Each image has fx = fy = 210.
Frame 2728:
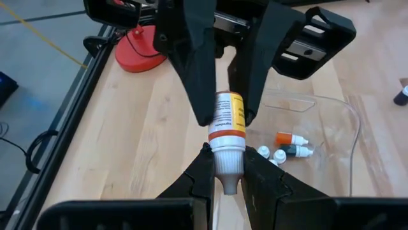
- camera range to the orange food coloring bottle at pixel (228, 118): 10.0 centimeters
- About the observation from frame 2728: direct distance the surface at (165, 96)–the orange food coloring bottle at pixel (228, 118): 35.3 centimeters
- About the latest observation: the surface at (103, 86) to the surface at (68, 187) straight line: 23.2 centimeters
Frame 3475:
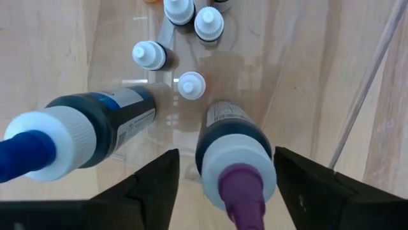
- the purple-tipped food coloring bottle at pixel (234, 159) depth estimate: 7.2 centimeters
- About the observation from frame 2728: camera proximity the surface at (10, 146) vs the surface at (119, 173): the surface at (119, 173)
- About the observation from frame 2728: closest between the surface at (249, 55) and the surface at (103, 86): the surface at (249, 55)
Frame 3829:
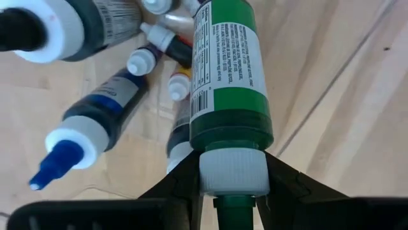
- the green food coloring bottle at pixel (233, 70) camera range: 8.3 centimeters
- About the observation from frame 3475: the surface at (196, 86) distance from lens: 12.9 centimeters
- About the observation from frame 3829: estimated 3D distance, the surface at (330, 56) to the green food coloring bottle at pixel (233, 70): 14.5 centimeters
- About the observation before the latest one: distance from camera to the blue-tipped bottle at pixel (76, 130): 8.2 centimeters
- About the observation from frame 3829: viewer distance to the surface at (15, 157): 24.1 centimeters
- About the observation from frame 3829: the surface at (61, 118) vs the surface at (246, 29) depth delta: 11.8 centimeters
